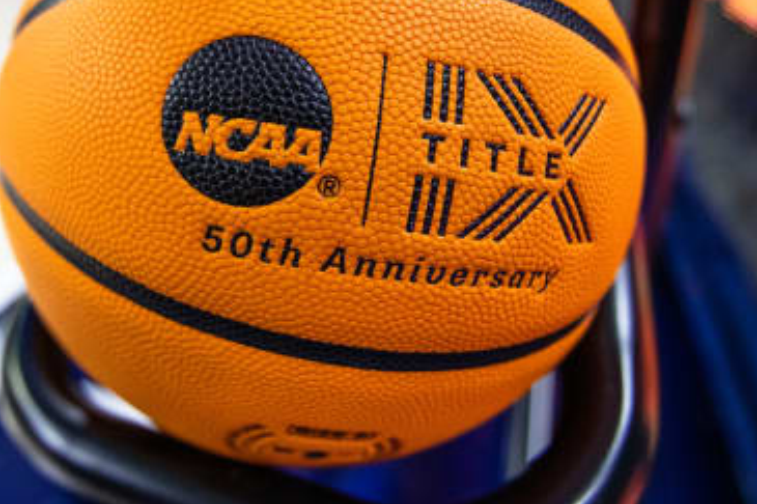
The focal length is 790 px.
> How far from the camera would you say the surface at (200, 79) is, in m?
About 0.272 metres.
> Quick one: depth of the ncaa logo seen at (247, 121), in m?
About 0.267 metres.
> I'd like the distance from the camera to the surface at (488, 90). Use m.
About 0.276 metres.
